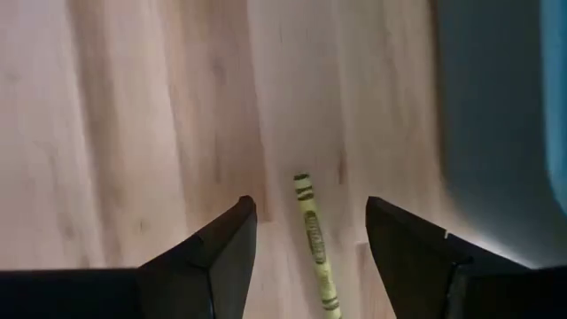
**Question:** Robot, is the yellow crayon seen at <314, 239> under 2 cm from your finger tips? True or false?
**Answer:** False

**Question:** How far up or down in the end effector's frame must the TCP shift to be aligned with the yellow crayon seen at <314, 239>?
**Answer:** Down 3.5 cm

